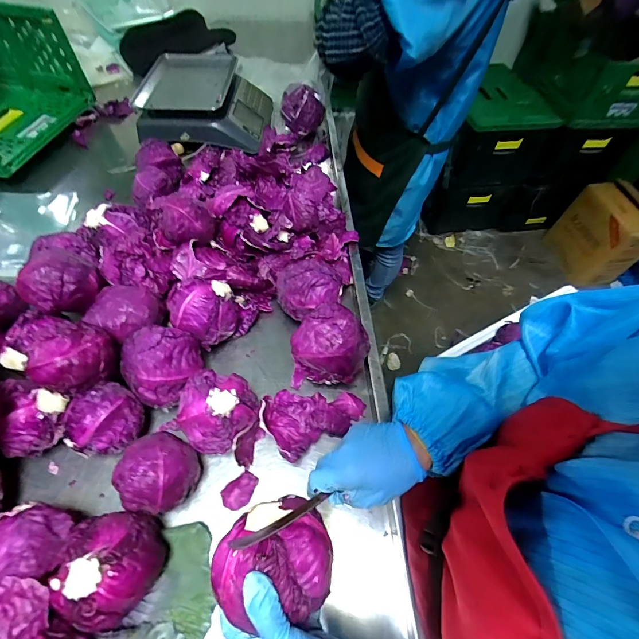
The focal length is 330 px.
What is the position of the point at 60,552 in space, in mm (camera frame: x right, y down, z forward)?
(-285, 256, 365)

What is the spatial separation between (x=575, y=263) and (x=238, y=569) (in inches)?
78.54

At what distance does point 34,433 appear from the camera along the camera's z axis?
45.4cm

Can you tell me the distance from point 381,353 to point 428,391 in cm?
112.4

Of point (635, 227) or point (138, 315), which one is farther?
point (635, 227)

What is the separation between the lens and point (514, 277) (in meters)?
1.738

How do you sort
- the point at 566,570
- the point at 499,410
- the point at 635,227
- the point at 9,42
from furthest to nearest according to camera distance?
1. the point at 635,227
2. the point at 9,42
3. the point at 499,410
4. the point at 566,570

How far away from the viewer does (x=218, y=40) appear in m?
1.088

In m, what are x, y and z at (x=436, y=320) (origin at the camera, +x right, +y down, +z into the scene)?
(0.559, 0.004, 1.592)

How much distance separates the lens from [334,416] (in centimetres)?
52.3

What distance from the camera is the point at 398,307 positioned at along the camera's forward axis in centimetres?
160.4

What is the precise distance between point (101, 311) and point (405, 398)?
1.565ft

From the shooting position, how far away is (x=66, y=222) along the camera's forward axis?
772mm

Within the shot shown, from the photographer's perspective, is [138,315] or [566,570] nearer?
[566,570]

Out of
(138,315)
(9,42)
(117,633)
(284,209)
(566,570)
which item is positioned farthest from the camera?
(9,42)

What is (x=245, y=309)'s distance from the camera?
62.9 cm

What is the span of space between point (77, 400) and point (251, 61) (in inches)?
46.98

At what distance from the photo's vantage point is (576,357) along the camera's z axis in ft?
0.910

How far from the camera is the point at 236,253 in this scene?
2.189 ft

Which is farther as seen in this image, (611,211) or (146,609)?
(611,211)

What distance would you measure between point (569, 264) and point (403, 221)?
3.857ft

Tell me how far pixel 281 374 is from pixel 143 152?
60.8 centimetres

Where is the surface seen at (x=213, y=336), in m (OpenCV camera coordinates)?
(-0.180, 0.030, 0.562)
